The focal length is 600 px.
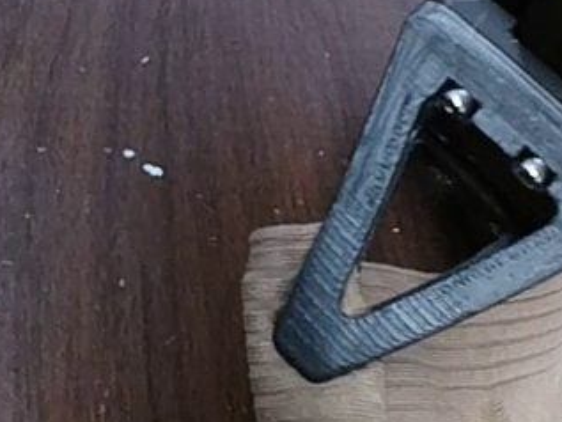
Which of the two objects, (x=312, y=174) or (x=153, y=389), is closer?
(x=153, y=389)

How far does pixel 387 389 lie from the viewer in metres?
0.15

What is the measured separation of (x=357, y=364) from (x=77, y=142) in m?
0.08

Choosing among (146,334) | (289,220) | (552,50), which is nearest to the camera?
(552,50)

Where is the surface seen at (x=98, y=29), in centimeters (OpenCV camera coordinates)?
(-4.8, -4.8, 14.9)

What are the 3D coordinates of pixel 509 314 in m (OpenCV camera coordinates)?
(0.071, 0.033, 0.176)

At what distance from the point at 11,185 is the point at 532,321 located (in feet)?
0.51

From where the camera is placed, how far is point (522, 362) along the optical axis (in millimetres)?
175

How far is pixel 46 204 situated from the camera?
12.7 cm

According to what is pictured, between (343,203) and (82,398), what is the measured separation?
0.221 feet

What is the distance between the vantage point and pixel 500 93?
0.369 feet

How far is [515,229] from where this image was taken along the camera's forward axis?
0.14 metres

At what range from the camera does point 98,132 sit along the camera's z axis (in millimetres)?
139

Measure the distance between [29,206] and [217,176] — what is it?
4.8cm

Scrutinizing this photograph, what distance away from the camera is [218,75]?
163 mm

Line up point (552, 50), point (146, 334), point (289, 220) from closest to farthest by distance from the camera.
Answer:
point (552, 50), point (146, 334), point (289, 220)

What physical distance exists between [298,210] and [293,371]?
44mm

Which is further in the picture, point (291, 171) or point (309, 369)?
point (291, 171)

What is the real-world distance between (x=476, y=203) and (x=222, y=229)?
0.06 meters

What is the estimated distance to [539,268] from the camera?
0.11 metres

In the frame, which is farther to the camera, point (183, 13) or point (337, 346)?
point (183, 13)

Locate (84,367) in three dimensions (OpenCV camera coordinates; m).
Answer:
(-0.041, 0.034, 0.119)

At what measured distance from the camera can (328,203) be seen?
165 millimetres
